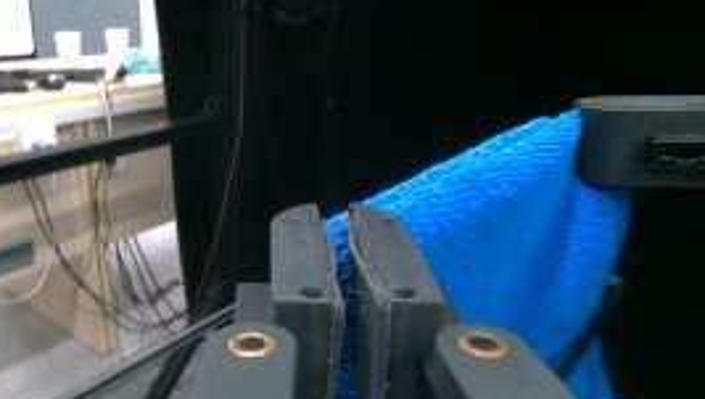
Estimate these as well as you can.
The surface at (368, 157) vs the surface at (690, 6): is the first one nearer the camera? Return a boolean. False
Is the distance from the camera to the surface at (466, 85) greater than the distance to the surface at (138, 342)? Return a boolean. False
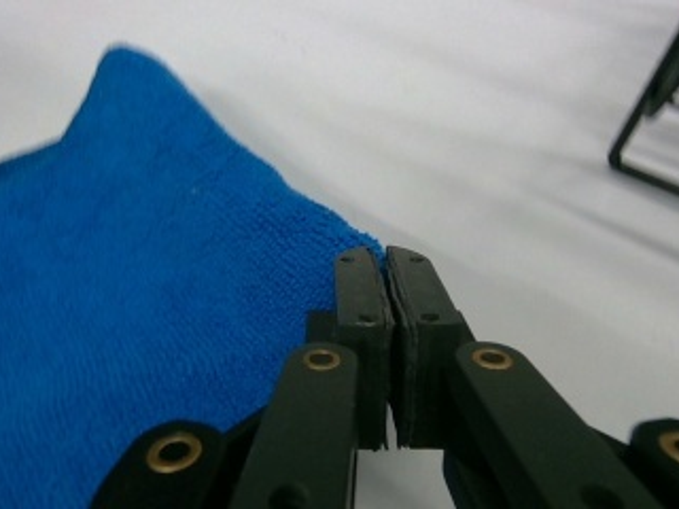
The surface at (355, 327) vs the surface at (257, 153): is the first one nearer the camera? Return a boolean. True
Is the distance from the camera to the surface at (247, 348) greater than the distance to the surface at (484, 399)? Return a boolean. True
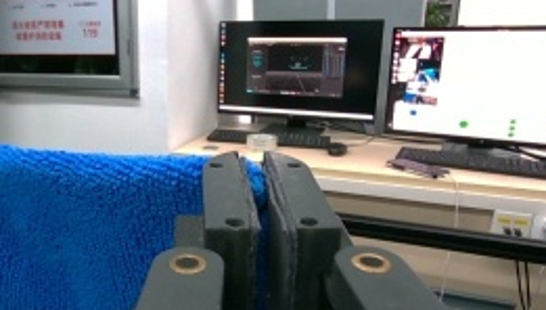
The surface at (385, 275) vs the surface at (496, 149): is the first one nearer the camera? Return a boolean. True
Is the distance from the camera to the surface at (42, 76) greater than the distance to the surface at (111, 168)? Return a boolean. True
